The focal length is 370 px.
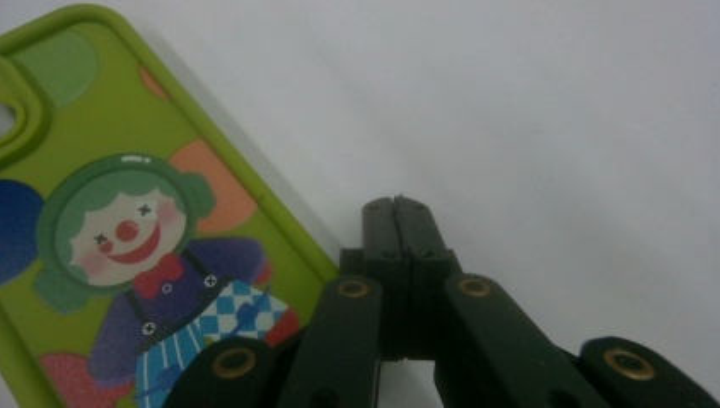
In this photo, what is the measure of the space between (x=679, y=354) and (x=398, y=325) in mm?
100

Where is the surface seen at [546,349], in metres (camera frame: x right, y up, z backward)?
(0.028, -0.022, -0.055)

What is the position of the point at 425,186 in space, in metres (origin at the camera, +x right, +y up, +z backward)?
(0.022, 0.006, -0.125)

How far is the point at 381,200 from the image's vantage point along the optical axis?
11.9 cm

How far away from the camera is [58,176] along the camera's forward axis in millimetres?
104

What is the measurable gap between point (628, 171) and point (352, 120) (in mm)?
103

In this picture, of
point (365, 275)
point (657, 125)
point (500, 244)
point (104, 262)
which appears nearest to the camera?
point (365, 275)

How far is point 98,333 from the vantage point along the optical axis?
0.09 m

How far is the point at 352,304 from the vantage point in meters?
0.07

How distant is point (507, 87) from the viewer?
0.465 feet

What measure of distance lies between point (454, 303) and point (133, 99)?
11.0 cm

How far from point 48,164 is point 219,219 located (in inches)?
2.04

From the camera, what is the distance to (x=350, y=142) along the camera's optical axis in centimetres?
12.7

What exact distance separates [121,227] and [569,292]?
13.5 centimetres

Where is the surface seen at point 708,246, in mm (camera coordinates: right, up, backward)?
(121, -15, -128)

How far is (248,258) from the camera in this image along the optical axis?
4.06 inches

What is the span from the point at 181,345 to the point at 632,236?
0.14 m

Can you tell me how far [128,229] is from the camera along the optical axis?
0.334 feet

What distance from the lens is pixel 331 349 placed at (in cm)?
5.5

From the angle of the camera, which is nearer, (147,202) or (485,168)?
(147,202)

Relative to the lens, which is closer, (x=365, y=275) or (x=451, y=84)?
(x=365, y=275)

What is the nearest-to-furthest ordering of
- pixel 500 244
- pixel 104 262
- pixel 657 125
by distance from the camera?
pixel 104 262, pixel 500 244, pixel 657 125

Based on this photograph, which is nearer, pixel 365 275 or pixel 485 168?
pixel 365 275
